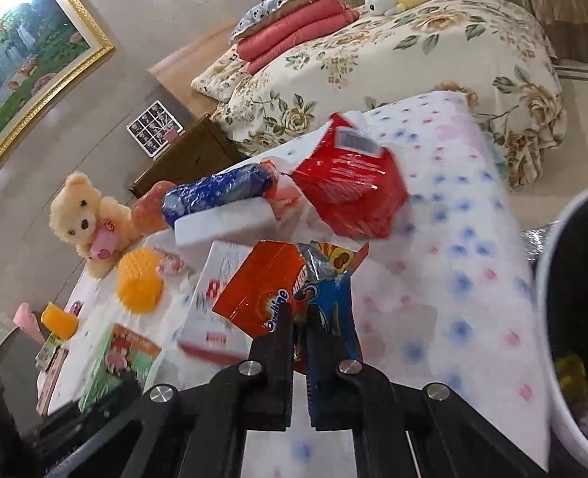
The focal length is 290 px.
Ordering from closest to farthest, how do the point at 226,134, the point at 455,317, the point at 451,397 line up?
the point at 451,397
the point at 455,317
the point at 226,134

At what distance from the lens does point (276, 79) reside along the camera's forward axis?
3.331 ft

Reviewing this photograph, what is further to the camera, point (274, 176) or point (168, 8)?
point (168, 8)

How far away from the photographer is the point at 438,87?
0.598 m

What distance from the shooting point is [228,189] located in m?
0.217

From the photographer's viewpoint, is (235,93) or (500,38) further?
(235,93)

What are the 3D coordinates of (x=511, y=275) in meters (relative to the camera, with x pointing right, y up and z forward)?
(0.116, -0.020, 0.120)

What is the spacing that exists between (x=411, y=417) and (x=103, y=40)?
79.21 inches

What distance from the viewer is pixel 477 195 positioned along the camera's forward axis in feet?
0.536

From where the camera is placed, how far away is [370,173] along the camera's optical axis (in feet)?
0.561

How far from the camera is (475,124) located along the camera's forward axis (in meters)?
0.238

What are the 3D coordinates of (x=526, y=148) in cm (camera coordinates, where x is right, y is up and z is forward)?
(60.5, 23.3, 53.8)

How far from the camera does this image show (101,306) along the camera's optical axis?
41.6 centimetres

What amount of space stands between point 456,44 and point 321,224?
0.660 metres

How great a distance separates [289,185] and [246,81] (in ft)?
4.252

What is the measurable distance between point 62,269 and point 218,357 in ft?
5.885

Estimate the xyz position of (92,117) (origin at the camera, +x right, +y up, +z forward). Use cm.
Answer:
(-116.3, 70.0, 124.6)

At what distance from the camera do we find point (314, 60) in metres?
0.857

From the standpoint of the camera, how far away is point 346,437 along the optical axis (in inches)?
4.50

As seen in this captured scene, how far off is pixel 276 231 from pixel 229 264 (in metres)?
0.048

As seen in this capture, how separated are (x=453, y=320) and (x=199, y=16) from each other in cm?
223.5

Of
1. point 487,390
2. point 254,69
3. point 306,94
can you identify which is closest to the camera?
point 487,390
